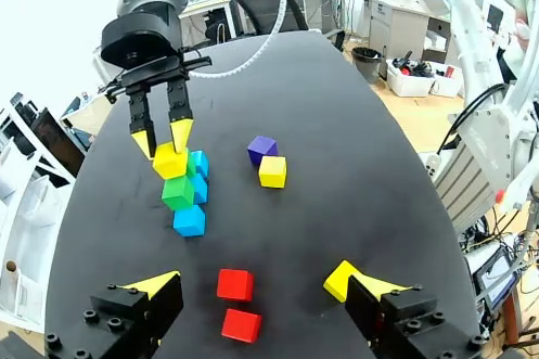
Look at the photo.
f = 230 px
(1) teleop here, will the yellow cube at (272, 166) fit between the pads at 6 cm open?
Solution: Yes.
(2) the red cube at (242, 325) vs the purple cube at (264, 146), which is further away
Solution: The purple cube.
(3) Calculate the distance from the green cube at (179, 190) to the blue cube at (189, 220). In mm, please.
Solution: 39 mm.
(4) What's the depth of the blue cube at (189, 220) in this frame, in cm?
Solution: 26.6 cm.
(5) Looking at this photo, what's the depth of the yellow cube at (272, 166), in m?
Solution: 0.292 m.
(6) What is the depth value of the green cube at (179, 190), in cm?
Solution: 25.4 cm.
